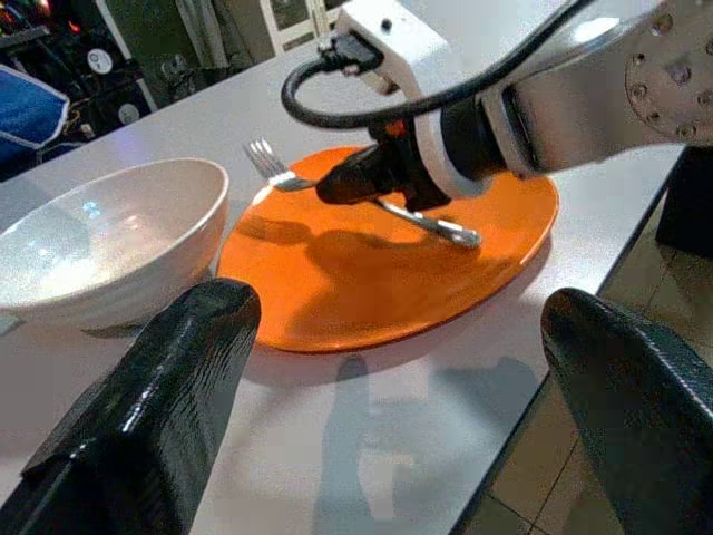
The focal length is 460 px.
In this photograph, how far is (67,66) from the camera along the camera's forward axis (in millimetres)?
878

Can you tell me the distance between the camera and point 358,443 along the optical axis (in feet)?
0.632

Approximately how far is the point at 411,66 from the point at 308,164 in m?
0.204

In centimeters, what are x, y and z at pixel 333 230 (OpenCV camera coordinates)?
(-2.0, -2.6, 31.1)

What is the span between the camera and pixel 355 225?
1.015 feet

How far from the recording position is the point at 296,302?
26.0cm

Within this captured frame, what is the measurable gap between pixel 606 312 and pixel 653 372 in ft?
0.048

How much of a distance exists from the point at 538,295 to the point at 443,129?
0.099 meters

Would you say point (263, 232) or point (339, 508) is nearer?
point (339, 508)

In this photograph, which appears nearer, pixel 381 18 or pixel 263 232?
pixel 381 18

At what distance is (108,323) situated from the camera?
24.1 cm

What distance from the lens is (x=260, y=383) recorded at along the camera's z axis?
22.8cm

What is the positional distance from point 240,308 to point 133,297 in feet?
0.553

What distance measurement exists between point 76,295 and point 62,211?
0.456 ft

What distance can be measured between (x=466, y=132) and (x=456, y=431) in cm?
12.8

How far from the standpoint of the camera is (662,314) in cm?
98.2

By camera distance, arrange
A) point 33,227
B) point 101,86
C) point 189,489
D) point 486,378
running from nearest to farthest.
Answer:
point 189,489 → point 486,378 → point 33,227 → point 101,86

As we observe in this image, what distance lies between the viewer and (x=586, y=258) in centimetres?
24.4

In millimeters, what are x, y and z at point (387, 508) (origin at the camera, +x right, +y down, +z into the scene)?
(9, 91, 170)

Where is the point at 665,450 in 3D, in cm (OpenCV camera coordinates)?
(4.3, 2.6, 6.4)

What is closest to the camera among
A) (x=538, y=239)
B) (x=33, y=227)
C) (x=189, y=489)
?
(x=189, y=489)

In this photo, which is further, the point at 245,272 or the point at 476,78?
the point at 245,272

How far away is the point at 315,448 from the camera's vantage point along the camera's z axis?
0.195m
